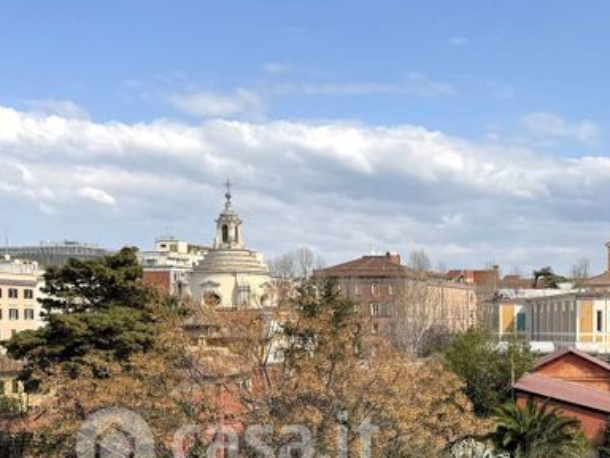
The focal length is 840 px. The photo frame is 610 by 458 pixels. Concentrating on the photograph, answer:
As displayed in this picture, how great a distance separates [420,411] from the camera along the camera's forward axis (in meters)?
12.5

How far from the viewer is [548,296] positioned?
190 feet

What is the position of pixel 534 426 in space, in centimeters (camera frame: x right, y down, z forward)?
(557, 483, 2082)

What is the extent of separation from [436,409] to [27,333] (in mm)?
11697

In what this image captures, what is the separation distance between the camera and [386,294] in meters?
54.8

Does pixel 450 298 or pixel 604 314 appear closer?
pixel 604 314

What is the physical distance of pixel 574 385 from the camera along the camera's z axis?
82.0ft

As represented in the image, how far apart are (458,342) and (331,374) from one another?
605 inches

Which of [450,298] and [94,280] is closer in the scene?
[94,280]

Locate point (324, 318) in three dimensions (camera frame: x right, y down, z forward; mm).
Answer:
(314, 1444, 13491)

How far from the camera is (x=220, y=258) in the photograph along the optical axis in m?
55.3

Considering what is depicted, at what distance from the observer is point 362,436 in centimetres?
1236

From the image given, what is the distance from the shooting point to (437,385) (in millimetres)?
13454

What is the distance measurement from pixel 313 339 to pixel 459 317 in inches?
2045

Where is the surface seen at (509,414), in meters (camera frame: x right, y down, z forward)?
(5.07, 4.63, 21.27)

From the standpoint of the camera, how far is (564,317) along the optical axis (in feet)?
174

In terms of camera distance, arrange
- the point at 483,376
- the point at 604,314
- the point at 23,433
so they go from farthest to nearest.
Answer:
the point at 604,314, the point at 483,376, the point at 23,433

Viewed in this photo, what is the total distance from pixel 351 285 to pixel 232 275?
9.29 m

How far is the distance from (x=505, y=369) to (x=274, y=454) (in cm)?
1387

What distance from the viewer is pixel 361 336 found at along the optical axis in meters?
14.8

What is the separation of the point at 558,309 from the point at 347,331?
43.9m

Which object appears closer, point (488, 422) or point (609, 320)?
point (488, 422)

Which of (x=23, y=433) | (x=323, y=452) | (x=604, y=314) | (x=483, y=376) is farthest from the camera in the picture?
(x=604, y=314)
